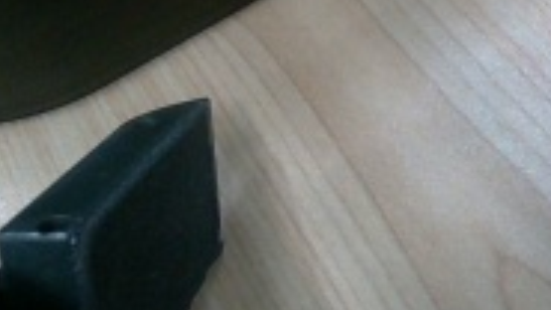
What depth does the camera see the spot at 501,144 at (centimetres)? 10.3 centimetres
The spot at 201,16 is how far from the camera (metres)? 0.117 metres
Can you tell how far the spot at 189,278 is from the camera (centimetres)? 8.4 centimetres
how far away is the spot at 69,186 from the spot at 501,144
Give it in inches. 2.6 inches
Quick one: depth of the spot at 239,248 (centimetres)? 10.4 centimetres
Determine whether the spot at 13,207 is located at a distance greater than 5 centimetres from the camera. yes
